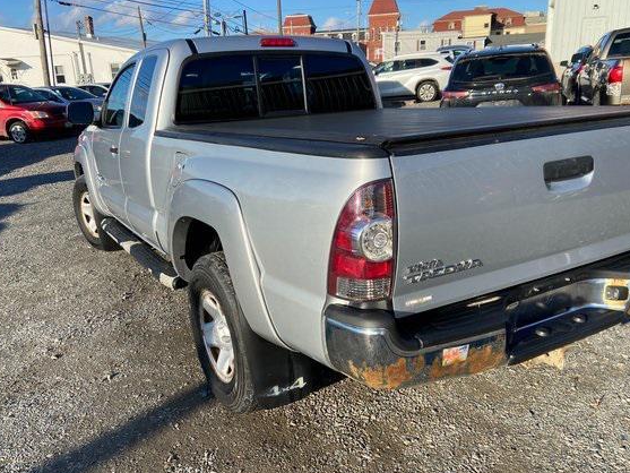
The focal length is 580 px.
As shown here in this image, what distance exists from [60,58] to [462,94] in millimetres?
45403

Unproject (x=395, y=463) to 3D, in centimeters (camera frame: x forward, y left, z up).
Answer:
(273, -38, -108)

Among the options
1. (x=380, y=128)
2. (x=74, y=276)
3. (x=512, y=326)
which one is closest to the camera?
(x=512, y=326)

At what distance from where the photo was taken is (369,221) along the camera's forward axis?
2058mm

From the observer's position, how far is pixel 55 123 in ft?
57.9

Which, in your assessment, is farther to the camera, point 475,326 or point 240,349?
point 240,349

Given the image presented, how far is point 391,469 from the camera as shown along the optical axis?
106 inches

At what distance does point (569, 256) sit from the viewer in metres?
2.66

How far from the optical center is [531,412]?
10.1 ft

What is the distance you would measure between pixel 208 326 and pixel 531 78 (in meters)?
8.14

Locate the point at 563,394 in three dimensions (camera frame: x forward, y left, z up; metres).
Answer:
(3.21, -1.39, -0.88)

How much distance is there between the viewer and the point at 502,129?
2352mm

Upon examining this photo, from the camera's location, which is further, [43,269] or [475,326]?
[43,269]

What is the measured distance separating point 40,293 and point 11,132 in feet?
47.6

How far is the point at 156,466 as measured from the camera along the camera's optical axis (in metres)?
2.75

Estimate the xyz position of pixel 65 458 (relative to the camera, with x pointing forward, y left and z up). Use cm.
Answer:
(285, 125, -111)

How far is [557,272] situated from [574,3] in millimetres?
22187

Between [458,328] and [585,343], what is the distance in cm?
194

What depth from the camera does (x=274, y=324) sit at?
8.18ft

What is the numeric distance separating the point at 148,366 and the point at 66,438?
80cm

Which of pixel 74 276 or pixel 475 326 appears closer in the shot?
pixel 475 326

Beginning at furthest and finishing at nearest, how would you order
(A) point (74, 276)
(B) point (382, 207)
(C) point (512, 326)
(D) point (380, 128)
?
(A) point (74, 276) → (D) point (380, 128) → (C) point (512, 326) → (B) point (382, 207)

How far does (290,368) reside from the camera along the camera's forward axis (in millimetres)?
2893
